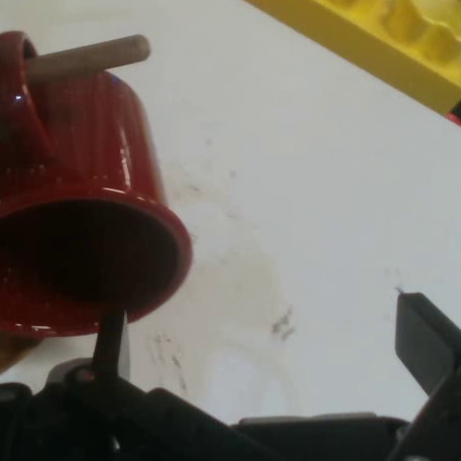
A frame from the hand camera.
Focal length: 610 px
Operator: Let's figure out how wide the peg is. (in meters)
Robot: Somewhere near 0.010m.
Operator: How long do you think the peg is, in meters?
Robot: I make the peg about 0.046m.
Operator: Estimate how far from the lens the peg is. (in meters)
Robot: About 0.220m.
